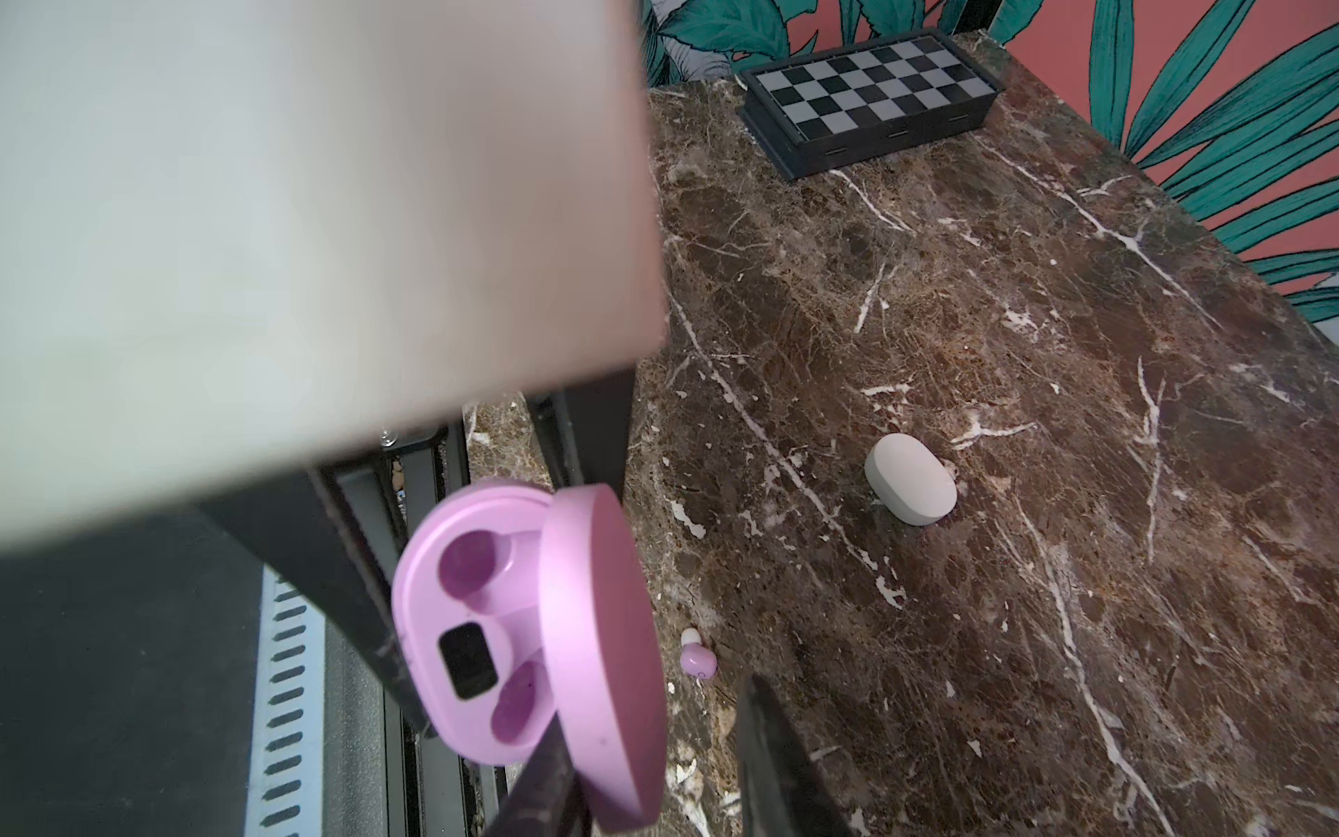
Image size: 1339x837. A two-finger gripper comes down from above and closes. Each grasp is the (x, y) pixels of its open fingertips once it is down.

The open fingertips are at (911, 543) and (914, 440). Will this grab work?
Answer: Yes

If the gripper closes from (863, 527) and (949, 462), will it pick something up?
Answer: Yes

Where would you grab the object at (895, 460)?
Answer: [[863, 435], [939, 543]]

